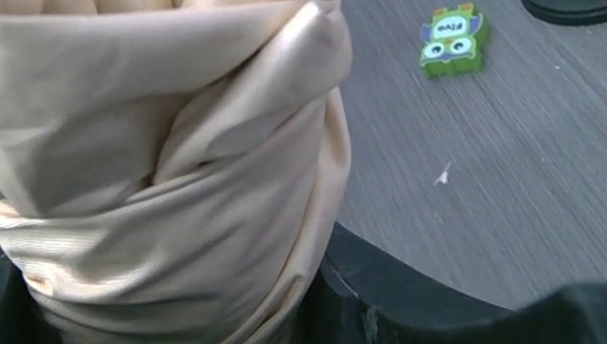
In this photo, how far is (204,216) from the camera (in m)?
0.078

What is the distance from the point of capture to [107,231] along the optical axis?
74 mm

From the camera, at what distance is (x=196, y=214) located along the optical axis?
7.7 centimetres

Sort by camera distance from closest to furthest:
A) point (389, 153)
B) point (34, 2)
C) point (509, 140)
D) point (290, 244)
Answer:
point (34, 2)
point (290, 244)
point (509, 140)
point (389, 153)

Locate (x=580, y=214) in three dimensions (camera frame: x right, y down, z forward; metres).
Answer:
(0.183, 0.027, 0.460)

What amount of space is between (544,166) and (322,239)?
43.0cm

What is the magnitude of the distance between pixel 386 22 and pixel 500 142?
0.199 meters

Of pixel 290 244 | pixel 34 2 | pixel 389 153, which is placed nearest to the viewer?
pixel 34 2

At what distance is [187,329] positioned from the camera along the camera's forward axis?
8.4 cm

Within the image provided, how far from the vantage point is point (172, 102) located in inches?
2.86

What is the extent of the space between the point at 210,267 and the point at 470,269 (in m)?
0.414

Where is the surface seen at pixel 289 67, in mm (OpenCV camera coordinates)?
(-2, -13, 75)

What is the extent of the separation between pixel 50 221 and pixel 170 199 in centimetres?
1.6

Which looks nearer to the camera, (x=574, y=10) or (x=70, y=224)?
(x=70, y=224)

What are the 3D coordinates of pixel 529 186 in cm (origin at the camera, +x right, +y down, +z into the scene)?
(16.0, 0.9, 48.7)

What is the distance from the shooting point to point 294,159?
0.277ft

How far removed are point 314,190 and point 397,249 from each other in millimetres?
421

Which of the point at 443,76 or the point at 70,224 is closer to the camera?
the point at 70,224

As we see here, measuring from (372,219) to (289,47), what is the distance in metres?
0.462

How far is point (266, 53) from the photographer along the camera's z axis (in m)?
0.074

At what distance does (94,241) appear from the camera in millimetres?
74

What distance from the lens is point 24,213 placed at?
7.2 cm

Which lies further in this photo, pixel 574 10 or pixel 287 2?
pixel 574 10
